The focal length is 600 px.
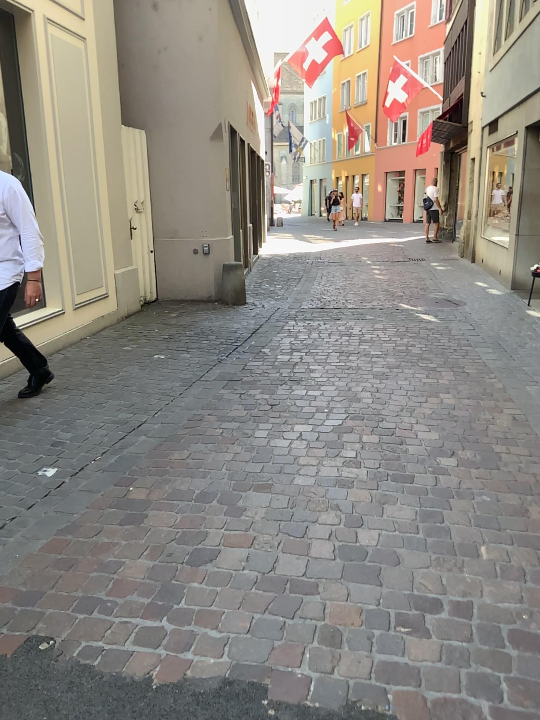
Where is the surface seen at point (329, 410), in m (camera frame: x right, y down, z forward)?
(0.37, 0.34, 3.88)

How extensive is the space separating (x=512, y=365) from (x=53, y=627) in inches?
160

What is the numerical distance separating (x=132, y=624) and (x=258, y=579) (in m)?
0.46

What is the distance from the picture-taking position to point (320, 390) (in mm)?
4285

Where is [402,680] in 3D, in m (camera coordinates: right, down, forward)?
(0.37, 0.91, 1.69)

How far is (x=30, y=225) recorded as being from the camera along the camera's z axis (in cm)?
362

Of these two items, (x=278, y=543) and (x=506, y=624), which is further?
(x=278, y=543)

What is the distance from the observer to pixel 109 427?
368 cm

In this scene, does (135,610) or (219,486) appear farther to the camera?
(219,486)

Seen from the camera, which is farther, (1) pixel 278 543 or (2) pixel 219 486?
(2) pixel 219 486

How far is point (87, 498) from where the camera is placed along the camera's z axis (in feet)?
9.18

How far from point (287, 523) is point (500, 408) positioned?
201 cm

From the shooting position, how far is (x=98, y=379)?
4.56 m

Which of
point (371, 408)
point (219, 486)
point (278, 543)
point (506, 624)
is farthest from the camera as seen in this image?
point (371, 408)

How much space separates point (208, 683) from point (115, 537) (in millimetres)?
907

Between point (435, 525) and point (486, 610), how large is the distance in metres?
0.53

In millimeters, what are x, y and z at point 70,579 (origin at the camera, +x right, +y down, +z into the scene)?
(-728, 803, 2176)

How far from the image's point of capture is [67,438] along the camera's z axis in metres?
3.51

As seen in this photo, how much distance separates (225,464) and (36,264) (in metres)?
1.72

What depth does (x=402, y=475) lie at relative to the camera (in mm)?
2951

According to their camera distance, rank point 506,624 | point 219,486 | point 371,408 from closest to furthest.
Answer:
point 506,624, point 219,486, point 371,408

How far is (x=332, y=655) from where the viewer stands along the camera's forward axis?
178cm

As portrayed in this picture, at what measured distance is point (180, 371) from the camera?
481cm
